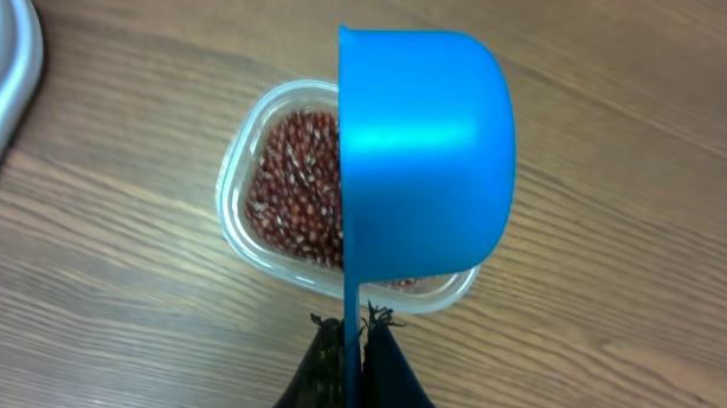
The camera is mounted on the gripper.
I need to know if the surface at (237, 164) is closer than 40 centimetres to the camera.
Yes.
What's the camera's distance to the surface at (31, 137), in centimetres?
25.7
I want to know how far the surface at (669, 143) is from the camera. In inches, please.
14.0
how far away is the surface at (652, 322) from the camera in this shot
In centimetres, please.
33.7
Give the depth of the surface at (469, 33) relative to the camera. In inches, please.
12.8
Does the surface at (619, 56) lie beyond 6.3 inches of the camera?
Yes.
